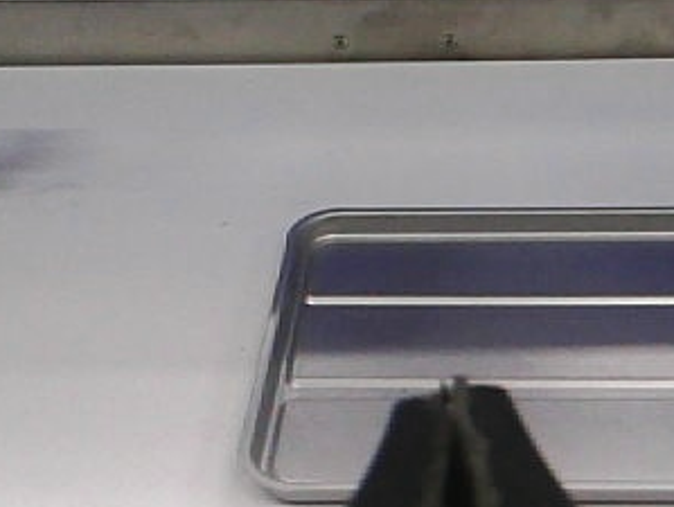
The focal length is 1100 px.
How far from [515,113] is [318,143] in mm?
90

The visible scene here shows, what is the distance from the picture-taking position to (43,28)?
0.56 metres

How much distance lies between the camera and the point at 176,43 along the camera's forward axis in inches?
21.84

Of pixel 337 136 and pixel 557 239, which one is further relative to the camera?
pixel 337 136

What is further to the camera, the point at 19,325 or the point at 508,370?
the point at 19,325

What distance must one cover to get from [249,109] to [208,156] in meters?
0.04

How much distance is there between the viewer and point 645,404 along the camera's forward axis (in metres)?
0.34

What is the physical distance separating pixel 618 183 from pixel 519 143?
51 millimetres

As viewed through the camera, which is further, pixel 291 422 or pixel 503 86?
pixel 503 86

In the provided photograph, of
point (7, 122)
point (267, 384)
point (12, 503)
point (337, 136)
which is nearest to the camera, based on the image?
point (12, 503)

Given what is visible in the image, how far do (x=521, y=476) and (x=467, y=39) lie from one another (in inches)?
18.14

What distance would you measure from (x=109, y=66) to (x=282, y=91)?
0.10 m

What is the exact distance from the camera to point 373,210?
43.5 cm

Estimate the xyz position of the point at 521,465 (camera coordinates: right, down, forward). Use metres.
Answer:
(0.016, 0.018, 0.096)

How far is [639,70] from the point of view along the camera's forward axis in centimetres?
51.9

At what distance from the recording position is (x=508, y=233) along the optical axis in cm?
42.1

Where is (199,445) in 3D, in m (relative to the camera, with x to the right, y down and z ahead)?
(-0.042, 0.059, 0.352)

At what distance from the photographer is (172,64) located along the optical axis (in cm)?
56.3

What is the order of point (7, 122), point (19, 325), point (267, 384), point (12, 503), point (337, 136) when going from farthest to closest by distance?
point (7, 122), point (337, 136), point (19, 325), point (267, 384), point (12, 503)

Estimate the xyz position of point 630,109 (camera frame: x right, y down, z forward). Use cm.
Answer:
(13.4, -6.6, 49.1)

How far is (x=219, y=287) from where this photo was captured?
41.5 cm

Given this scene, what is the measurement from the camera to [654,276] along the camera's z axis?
1.292 ft

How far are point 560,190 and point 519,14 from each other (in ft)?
0.40
